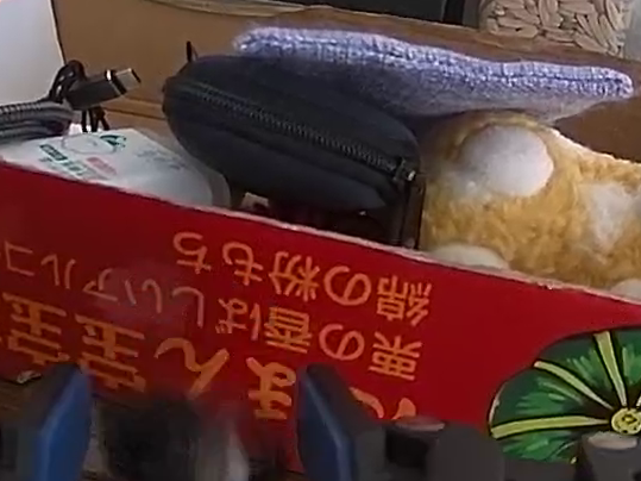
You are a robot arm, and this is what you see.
For horizontal centring in the image, the yellow plush has to move to the left.
The photo shows the black pouch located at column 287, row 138, relative to the yellow plush, on the left.
